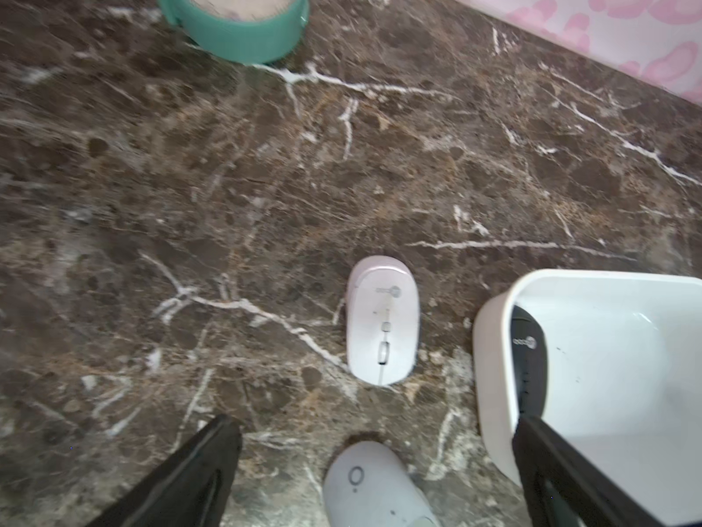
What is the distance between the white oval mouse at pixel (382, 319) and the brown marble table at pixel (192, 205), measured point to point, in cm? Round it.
18 centimetres or so.
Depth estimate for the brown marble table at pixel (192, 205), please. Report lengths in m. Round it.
Approximately 0.25 metres.
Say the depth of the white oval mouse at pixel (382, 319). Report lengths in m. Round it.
I'd estimate 0.23 metres.
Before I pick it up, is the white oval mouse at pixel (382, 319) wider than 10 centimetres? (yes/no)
No.
